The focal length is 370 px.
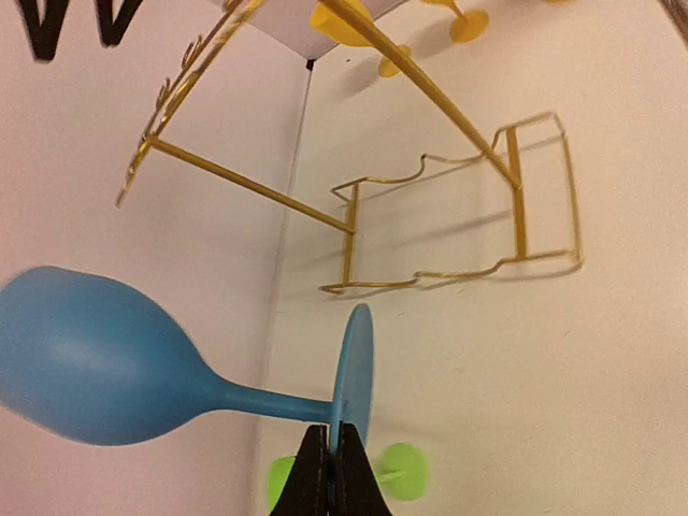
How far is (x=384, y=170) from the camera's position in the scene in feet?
1.789

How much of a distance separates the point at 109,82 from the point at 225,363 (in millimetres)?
561

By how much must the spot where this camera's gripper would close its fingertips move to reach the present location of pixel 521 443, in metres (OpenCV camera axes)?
(0.183, 0.134, 0.197)

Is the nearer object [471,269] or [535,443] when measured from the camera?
[535,443]

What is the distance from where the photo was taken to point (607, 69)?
288 millimetres

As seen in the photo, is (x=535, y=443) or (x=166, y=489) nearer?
(x=535, y=443)

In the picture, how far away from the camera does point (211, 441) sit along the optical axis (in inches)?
21.71

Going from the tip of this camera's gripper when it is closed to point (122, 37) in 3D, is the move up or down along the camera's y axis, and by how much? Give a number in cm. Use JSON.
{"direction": "up", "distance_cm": 20.1}

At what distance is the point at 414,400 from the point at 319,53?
0.826m

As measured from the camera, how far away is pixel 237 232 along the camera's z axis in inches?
26.28

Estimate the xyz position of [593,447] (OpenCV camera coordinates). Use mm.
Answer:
(230, 173, 235)

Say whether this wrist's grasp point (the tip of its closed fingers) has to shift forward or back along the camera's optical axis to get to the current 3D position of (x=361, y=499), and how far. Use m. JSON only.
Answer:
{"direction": "back", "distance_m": 0.034}

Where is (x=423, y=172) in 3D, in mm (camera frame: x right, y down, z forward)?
(121, -108, 480)

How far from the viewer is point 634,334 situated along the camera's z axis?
9.29 inches

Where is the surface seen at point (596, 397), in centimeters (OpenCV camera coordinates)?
(23.2, 12.9, 24.9)

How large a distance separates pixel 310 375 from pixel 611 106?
55.6 centimetres

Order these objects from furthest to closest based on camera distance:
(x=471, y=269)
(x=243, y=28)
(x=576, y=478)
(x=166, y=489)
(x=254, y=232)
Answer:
(x=243, y=28) → (x=254, y=232) → (x=166, y=489) → (x=471, y=269) → (x=576, y=478)

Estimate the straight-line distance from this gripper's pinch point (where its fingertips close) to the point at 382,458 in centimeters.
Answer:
39.1

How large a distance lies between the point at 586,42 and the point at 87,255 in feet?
2.458

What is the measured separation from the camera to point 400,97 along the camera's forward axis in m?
0.553

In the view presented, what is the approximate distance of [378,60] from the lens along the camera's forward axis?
0.624 m

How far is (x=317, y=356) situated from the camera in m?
0.564

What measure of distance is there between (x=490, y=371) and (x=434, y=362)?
7.3cm

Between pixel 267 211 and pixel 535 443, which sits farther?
pixel 267 211

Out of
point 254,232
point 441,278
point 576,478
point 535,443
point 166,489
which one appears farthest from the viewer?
point 254,232

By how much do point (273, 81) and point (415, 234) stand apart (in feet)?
1.821

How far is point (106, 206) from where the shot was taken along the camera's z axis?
51.8cm
